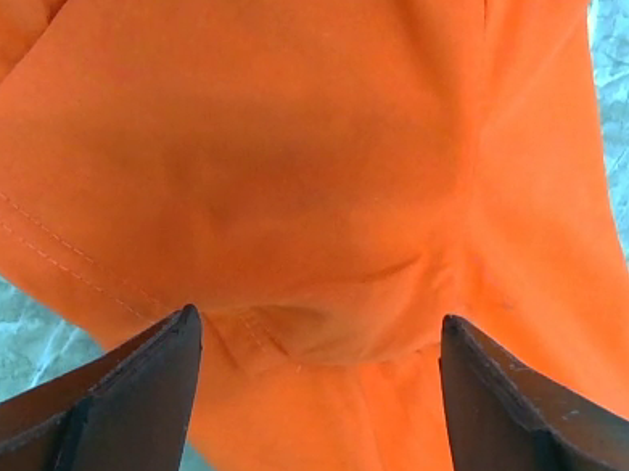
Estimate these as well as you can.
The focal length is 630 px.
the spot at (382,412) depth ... 25.6 cm
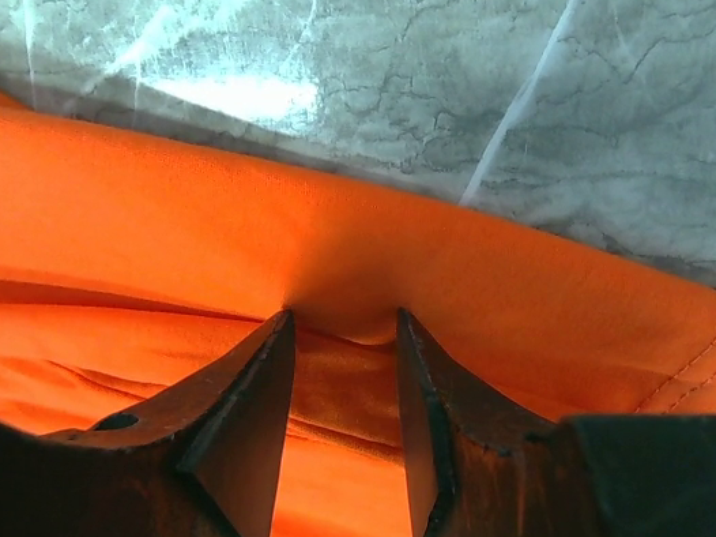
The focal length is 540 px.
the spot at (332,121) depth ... 11.9 cm
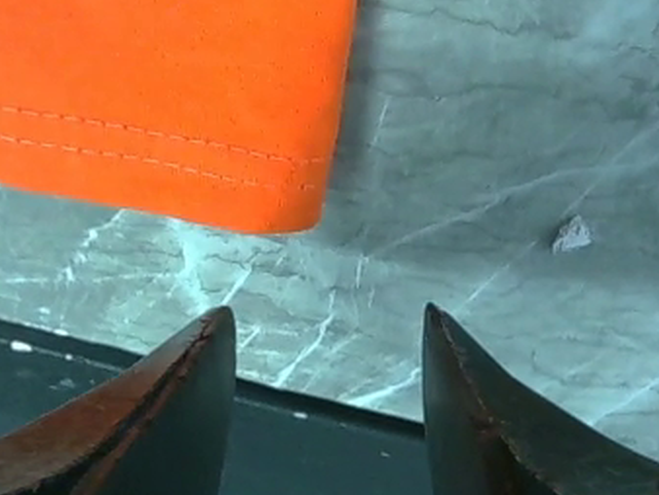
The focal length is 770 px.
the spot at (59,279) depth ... 19.5 cm
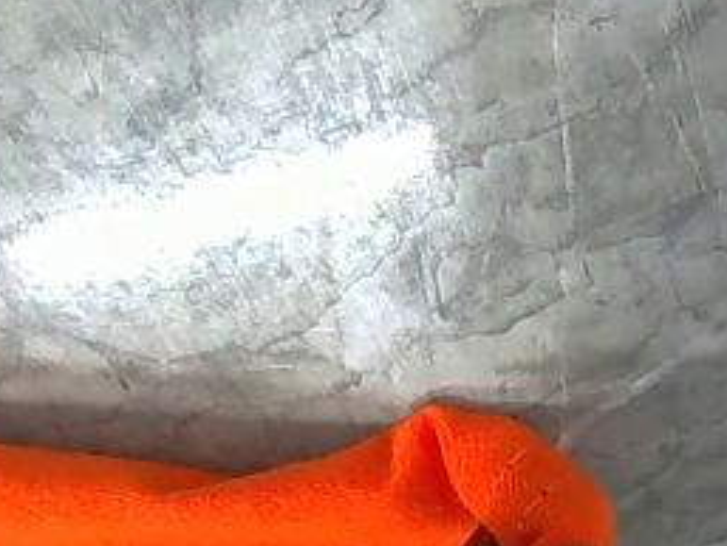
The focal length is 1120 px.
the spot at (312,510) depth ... 14.2 cm
